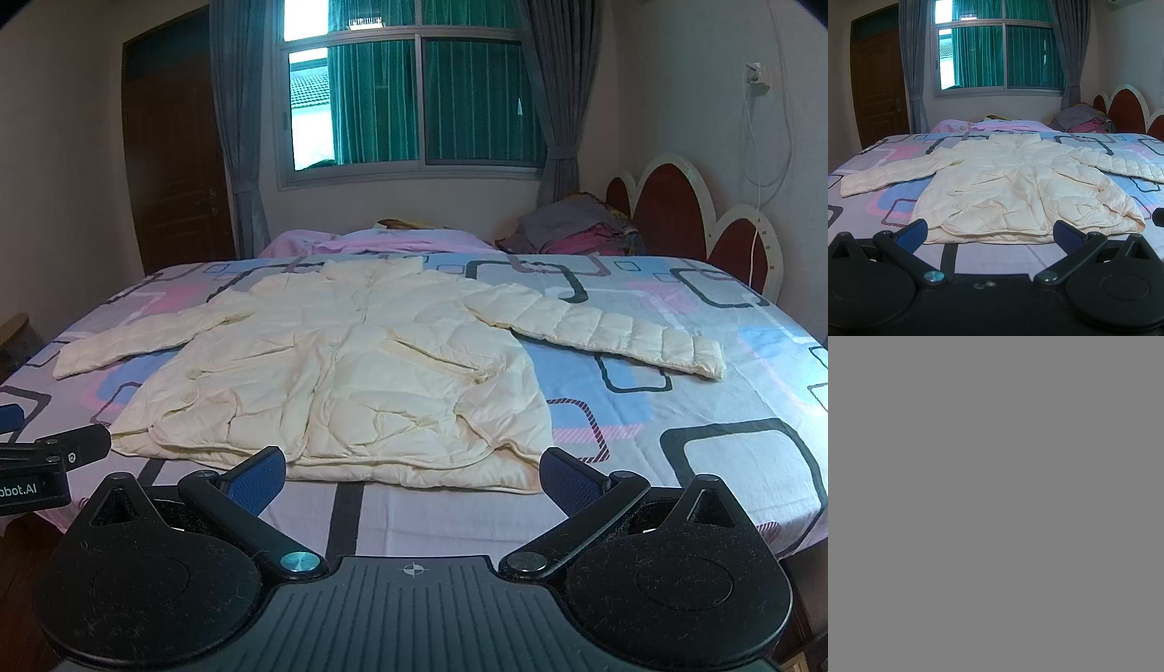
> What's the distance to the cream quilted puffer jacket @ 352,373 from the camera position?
16.5 in
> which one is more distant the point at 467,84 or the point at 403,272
the point at 467,84
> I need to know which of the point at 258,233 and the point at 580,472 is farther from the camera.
the point at 258,233
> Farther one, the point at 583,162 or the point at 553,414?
the point at 583,162
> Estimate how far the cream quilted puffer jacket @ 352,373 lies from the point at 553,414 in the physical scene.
8.9 in
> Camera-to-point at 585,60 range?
61.5 in
